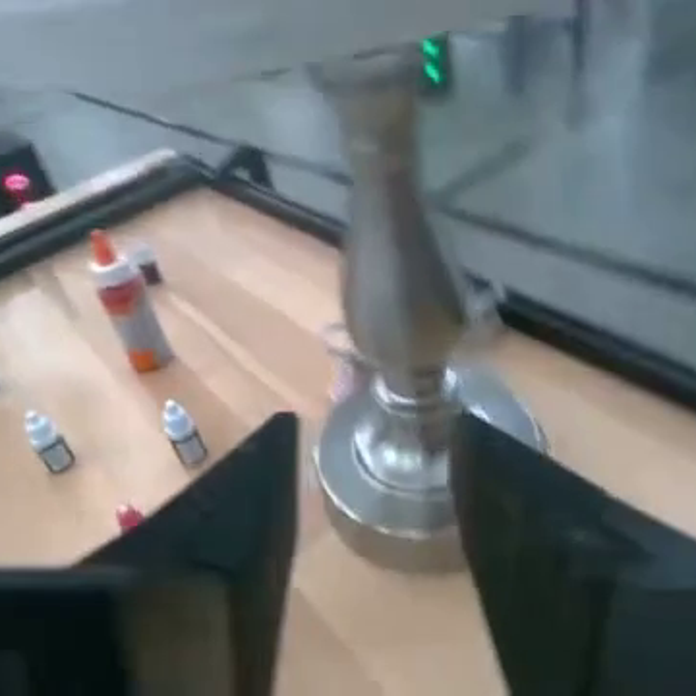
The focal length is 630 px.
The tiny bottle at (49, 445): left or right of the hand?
Left.

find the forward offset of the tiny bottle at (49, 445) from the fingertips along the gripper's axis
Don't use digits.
Twenty-eight centimetres.

